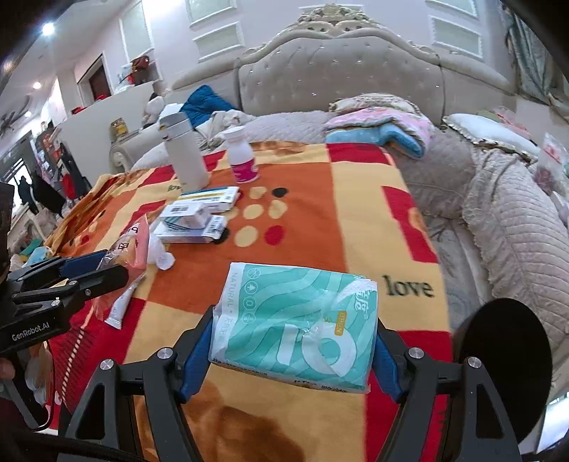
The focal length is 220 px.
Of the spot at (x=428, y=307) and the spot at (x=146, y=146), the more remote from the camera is the spot at (x=146, y=146).
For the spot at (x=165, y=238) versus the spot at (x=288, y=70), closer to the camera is the spot at (x=165, y=238).
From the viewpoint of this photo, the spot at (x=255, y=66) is 116cm away.
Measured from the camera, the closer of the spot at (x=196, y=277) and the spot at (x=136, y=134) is the spot at (x=196, y=277).
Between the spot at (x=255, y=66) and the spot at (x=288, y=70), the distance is 29cm.
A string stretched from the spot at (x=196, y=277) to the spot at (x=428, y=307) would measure 27cm.
